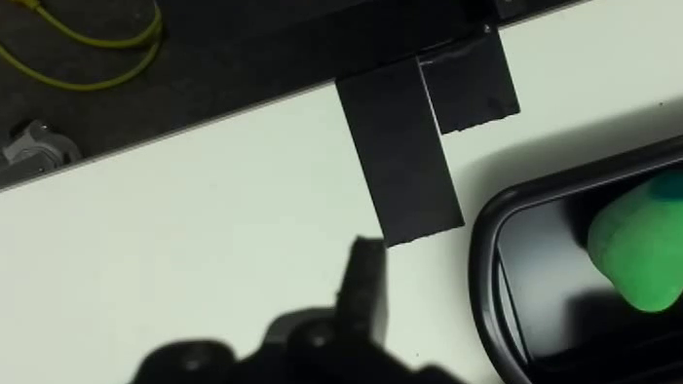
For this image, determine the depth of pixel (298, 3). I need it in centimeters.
~45.9 cm
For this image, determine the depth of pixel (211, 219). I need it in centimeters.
~45.2 cm
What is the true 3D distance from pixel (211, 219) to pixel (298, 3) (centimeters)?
~14.6 cm
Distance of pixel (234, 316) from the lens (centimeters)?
~46.6 cm
